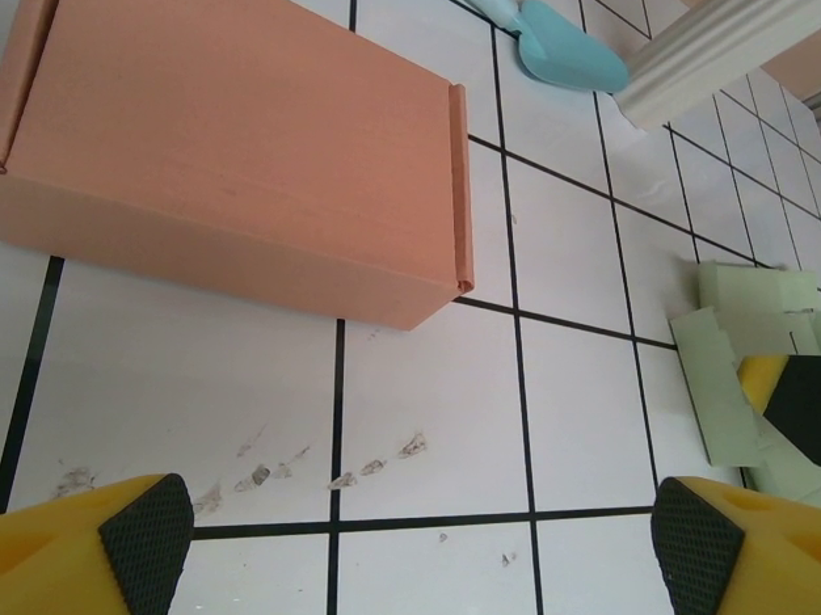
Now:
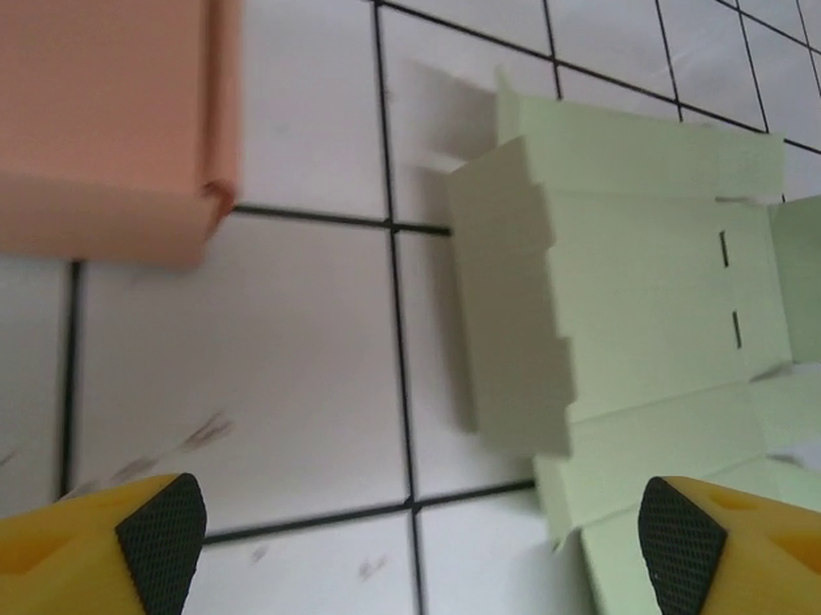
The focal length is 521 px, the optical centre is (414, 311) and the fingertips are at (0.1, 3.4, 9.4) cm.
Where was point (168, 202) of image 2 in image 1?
[435, 291]
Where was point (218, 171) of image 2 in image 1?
[466, 275]
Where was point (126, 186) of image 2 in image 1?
[420, 280]
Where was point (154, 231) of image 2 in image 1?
[408, 306]
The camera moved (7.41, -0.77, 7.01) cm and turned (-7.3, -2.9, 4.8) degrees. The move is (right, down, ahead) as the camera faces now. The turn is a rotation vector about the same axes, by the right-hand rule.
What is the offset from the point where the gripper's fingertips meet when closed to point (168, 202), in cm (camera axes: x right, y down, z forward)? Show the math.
In image 1: (435, 291)
Lens distortion: small
Corrected for the turn = (435, 291) rotated by (7.3, 2.9, -4.8) degrees = (457, 221)
Disparity in x = 457 − 168 = 289 px
Pixels from centre = 457 − 414 = 43 px
Depth = (focal length × move right − pixels from centre × move ahead) ÷ disparity = (521 × 7.41 − 43 × 7.01) ÷ 289 = (3860.61 − 301.43) ÷ 289 = 3559.18 ÷ 289 = 12.3 cm
Right of the camera = (x − centre x) × depth ÷ focal length = (168 − 414) × 12.3 ÷ 521 = -5.8 cm
Down from the camera = (y − centre y) × depth ÷ focal length = (202 − 311) × 12.3 ÷ 521 = -2.6 cm
From the fingertips = (right, down, depth) − fingertips = (-5.8, -2.6, 12.3) − (0.1, 3.4, 9.4) = (-5.9, -6.0, 2.9) cm
Would closing now pinch that exact spot? no
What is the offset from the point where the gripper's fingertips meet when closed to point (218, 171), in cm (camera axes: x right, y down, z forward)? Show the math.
In image 1: (466, 275)
Lens distortion: small
Corrected for the turn = (466, 275) rotated by (7.3, 2.9, -4.8) degrees = (488, 201)
Disparity in x = 488 − 218 = 270 px
Pixels from centre = 488 − 414 = 74 px
Depth = (focal length × move right − pixels from centre × move ahead) ÷ disparity = (521 × 7.41 − 74 × 7.01) ÷ 270 = (3860.61 − 518.74) ÷ 270 = 3341.87 ÷ 270 = 12.4 cm
Right of the camera = (x − centre x) × depth ÷ focal length = (218 − 414) × 12.4 ÷ 521 = -4.7 cm
Down from the camera = (y − centre y) × depth ÷ focal length = (171 − 311) × 12.4 ÷ 521 = -3.3 cm
From the fingertips = (right, down, depth) − fingertips = (-4.7, -3.3, 12.4) − (0.1, 3.4, 9.4) = (-4.8, -6.7, 3.0) cm
Would closing now pinch that exact spot? no
